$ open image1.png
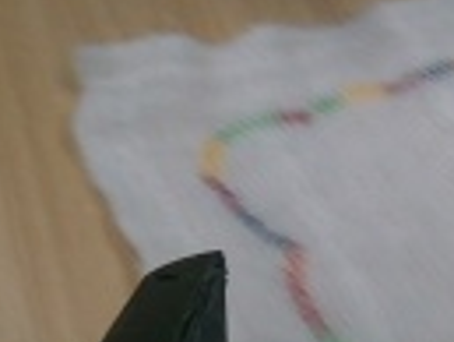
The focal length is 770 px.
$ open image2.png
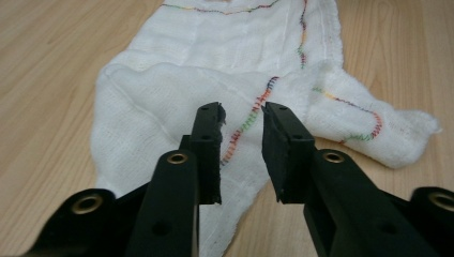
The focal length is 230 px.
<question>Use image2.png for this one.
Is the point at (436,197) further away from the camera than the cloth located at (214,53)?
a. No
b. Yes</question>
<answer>a.</answer>
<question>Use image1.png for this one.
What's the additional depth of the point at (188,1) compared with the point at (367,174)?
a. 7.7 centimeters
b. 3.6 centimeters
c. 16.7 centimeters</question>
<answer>b.</answer>
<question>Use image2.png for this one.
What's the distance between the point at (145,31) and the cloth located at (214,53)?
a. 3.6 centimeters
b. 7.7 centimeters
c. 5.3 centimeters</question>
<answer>b.</answer>
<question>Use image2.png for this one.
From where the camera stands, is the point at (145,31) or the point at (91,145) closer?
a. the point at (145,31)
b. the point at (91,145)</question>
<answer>b.</answer>
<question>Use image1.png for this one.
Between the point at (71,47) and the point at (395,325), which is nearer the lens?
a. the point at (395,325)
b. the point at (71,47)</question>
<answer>a.</answer>
